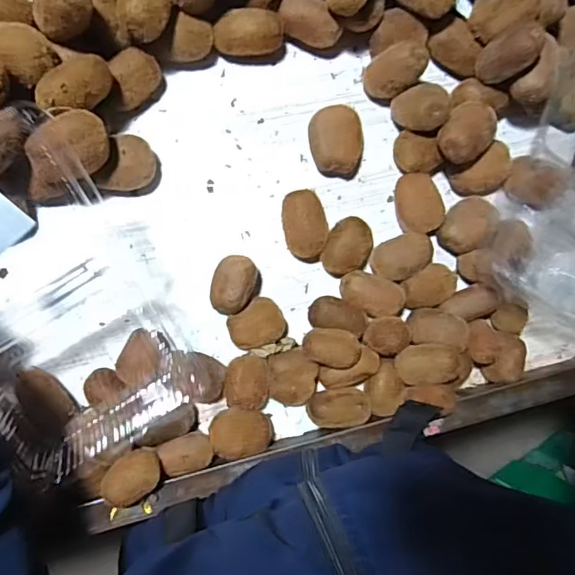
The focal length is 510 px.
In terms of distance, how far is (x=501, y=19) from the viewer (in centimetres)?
52.9

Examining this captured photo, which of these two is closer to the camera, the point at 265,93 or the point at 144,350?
the point at 144,350

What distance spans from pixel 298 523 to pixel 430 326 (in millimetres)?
286

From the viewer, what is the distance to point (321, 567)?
25.0 centimetres

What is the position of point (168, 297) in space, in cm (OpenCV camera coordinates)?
(-11.9, 1.0, 49.5)

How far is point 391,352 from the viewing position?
19.84 inches

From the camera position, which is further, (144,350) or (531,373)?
(531,373)

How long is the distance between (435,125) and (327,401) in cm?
28.5

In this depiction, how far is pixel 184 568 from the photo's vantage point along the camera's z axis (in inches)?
10.69

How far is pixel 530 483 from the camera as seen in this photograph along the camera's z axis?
4.209 ft

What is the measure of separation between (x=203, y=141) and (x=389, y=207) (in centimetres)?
20.4

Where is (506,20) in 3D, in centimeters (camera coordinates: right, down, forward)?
(20.7, -25.7, 52.7)

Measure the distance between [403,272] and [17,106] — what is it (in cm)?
37.5

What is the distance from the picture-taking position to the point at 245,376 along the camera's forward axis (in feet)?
1.585

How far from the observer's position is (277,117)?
53.1 centimetres

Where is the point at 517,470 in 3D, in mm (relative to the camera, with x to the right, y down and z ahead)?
(559, 455, 1322)

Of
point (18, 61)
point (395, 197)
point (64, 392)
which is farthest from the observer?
point (395, 197)

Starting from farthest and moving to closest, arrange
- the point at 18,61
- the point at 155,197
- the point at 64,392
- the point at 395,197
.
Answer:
the point at 395,197, the point at 155,197, the point at 64,392, the point at 18,61

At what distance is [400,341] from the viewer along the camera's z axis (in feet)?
1.634

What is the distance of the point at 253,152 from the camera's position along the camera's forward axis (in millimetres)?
523

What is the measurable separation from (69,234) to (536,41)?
0.467 meters

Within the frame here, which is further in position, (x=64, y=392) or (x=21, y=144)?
(x=64, y=392)

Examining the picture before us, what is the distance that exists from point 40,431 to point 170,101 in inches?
13.46
